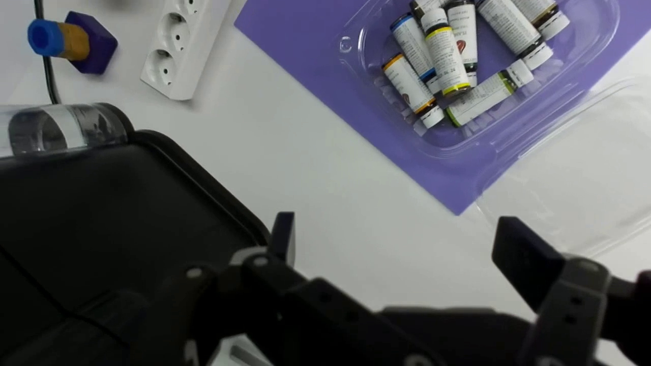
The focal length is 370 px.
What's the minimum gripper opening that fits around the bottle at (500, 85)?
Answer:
2.4 centimeters.
